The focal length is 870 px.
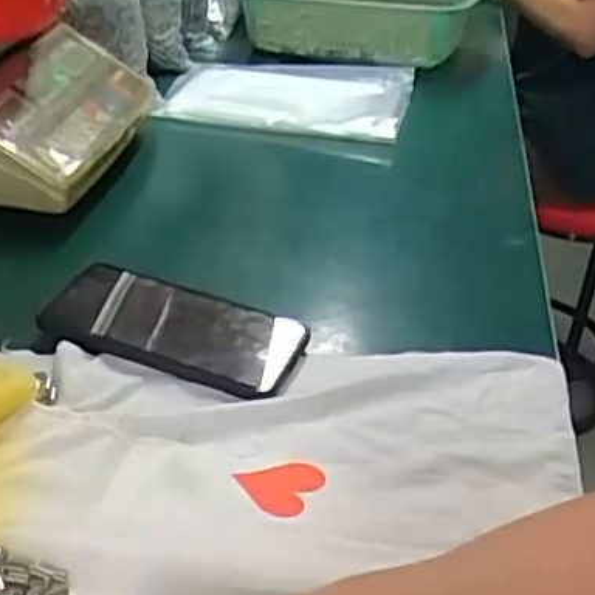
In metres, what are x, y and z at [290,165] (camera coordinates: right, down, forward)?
(-0.008, -0.123, 0.844)

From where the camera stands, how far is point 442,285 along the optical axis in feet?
2.110

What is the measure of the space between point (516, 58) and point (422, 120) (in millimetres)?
554

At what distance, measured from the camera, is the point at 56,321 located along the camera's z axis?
1.822ft

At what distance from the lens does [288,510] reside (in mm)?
437

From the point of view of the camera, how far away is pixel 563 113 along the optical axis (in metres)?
1.406

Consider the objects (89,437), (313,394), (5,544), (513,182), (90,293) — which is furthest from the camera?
(513,182)

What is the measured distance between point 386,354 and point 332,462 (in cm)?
11.7

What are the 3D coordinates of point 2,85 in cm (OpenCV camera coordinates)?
(-24.0, -16.9, 71.3)

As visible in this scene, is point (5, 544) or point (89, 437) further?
point (89, 437)

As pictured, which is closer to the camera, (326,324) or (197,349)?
(197,349)

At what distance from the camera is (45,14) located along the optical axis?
2.479 ft

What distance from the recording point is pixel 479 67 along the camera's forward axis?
1.154 metres

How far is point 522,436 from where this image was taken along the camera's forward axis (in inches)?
19.75

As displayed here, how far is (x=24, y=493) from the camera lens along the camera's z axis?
16.63 inches

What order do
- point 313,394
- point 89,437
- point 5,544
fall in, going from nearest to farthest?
point 5,544 < point 89,437 < point 313,394

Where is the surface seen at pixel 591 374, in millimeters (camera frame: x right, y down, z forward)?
(596, 162, 1810)

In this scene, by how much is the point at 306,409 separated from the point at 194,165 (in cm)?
41.1

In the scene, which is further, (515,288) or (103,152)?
(103,152)

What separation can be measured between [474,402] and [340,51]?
0.634m

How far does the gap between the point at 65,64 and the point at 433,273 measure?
382mm

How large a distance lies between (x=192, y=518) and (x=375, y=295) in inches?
10.53

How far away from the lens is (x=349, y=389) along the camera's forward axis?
0.520 m
